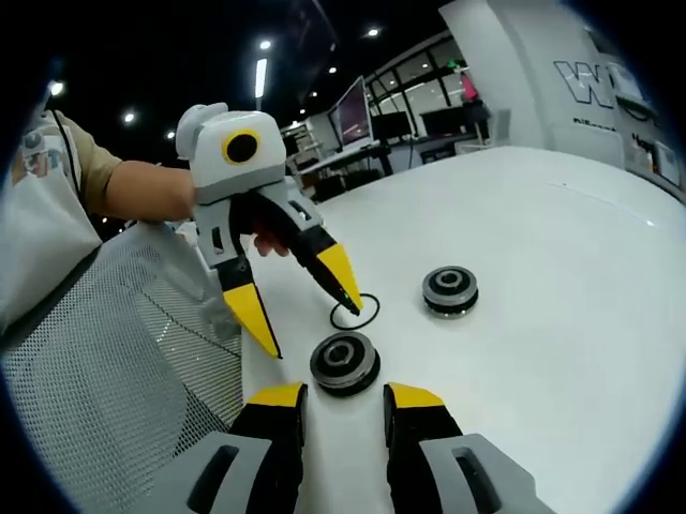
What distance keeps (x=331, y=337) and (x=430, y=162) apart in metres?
2.041

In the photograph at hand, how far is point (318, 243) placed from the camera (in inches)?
6.13

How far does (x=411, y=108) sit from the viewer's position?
9.585 feet

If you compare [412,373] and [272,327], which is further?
[272,327]

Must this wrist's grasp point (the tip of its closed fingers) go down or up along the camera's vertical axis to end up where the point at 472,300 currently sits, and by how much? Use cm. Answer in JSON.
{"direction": "up", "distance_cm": 4.2}

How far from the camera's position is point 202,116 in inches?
4.65

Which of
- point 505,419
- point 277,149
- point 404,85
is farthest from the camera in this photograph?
point 404,85

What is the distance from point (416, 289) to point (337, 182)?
312.3cm

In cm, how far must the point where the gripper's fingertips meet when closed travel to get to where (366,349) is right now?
1.8

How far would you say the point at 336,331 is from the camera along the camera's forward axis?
17.9 centimetres

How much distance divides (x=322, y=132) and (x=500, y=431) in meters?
5.100

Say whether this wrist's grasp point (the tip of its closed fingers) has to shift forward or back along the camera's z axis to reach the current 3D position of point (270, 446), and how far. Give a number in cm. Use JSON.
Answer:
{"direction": "back", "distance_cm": 7.2}

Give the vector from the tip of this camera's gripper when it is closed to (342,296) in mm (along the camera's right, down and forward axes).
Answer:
(-6, -46, 26)

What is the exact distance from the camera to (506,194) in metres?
0.294

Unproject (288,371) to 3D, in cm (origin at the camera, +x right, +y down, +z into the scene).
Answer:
(-4.3, 7.5, 15.6)

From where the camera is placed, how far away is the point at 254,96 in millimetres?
2605

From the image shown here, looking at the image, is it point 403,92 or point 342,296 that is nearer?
point 342,296

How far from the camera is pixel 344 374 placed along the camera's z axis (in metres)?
0.121

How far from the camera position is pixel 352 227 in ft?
1.193

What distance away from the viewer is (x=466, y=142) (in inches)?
63.31

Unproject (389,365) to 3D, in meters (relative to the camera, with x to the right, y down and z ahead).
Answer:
(0.028, 0.060, 0.135)

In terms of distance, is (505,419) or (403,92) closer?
(505,419)

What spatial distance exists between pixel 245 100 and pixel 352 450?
4.133 m

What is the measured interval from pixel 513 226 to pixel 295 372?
279 millimetres

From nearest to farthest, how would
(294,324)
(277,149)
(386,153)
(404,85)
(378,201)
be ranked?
(277,149) → (294,324) → (378,201) → (386,153) → (404,85)

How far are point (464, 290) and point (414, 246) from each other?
116 millimetres

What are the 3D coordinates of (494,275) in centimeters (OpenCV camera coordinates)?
(12.9, 0.3, 16.5)
